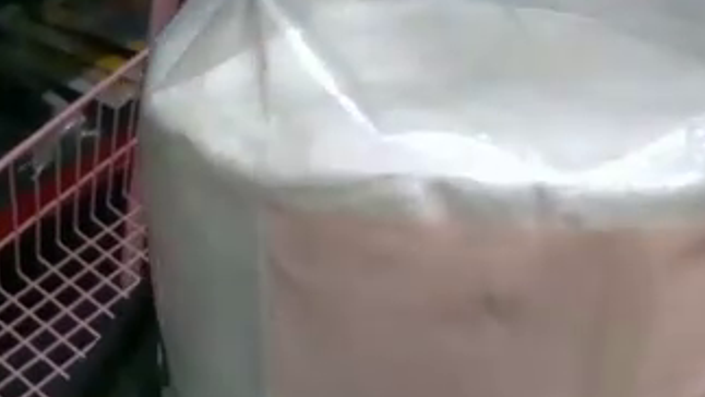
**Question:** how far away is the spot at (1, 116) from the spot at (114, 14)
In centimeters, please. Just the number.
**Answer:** 26.0

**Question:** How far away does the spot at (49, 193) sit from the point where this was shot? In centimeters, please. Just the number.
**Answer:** 91.2

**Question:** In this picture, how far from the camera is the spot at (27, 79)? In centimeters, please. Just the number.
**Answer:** 96.6

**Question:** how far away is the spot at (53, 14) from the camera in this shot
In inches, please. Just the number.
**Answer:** 41.4

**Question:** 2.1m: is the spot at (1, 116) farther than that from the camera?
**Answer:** nope

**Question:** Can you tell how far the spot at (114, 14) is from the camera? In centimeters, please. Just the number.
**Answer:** 108.7

